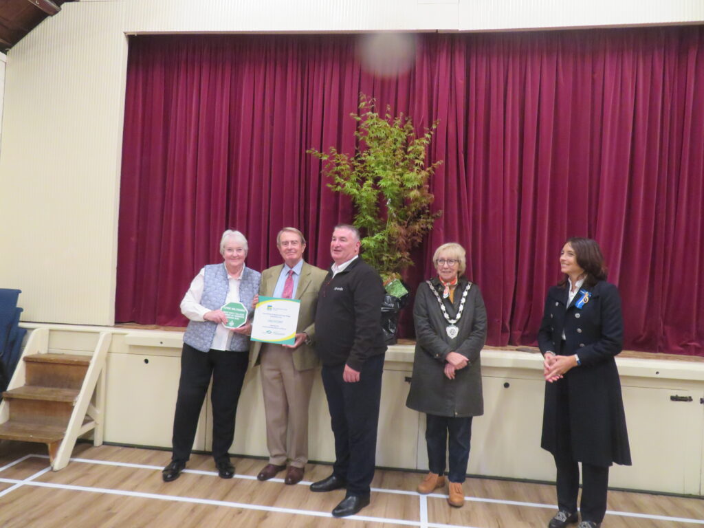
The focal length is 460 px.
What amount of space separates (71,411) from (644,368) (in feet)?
12.1

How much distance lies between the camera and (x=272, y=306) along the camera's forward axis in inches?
107

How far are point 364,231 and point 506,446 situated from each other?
5.82ft

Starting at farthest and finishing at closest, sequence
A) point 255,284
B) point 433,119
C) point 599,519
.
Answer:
1. point 433,119
2. point 255,284
3. point 599,519

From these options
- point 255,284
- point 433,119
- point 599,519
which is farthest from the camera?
point 433,119

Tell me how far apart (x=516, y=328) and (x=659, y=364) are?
0.88 m

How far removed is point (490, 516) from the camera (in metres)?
2.50

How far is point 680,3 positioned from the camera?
311 centimetres

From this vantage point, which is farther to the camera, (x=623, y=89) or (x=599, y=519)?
(x=623, y=89)

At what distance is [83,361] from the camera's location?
3.17 m

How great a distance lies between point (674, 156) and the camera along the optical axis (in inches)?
129

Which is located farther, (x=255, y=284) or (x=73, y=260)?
(x=73, y=260)

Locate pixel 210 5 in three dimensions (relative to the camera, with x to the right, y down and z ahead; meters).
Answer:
(-1.07, -1.95, 3.46)

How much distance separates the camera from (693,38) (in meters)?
3.27

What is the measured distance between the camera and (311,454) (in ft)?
10.2

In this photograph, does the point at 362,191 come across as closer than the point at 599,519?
No

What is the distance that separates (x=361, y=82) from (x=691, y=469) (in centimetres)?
341

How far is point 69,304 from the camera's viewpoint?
11.6ft

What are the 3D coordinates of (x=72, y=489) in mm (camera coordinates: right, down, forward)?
(-1619, 1305, 2654)

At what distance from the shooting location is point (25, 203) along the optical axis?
11.7ft

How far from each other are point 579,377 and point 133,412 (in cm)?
290

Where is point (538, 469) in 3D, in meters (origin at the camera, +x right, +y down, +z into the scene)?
(1.19, 1.31, 2.91)

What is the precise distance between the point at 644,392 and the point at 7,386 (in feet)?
13.7
